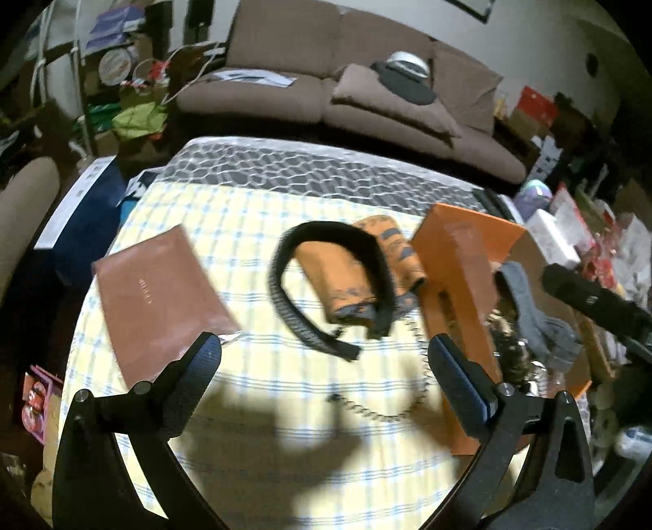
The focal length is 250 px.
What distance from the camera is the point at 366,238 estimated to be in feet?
0.90

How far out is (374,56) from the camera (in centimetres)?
104.0

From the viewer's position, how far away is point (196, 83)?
717mm

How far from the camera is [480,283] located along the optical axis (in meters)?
0.27

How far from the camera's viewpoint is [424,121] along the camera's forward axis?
83.0cm

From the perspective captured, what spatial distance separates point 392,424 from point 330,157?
47.8 centimetres

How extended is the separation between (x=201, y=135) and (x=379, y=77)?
2.544ft

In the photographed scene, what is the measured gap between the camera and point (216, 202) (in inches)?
13.31

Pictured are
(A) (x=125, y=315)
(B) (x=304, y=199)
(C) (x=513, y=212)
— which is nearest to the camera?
(A) (x=125, y=315)

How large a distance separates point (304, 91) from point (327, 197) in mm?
723

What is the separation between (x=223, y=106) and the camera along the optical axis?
0.76m

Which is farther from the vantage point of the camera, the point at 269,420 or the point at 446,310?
the point at 446,310

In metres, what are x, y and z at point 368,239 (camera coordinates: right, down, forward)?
(0.049, -0.027, 0.273)

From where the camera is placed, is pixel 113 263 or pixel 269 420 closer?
pixel 269 420

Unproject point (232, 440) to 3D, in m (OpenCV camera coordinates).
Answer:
(-0.079, 0.153, 0.168)

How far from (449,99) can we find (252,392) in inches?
66.61

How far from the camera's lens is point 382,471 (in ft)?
0.56
